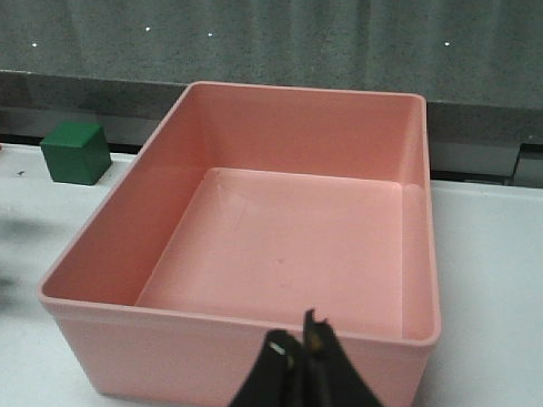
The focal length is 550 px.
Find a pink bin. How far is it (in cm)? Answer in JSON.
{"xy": [270, 204], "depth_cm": 56.3}
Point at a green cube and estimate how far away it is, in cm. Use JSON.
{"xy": [76, 150], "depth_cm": 57.1}
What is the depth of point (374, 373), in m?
0.319
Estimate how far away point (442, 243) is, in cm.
51.9
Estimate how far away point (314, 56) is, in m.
0.642
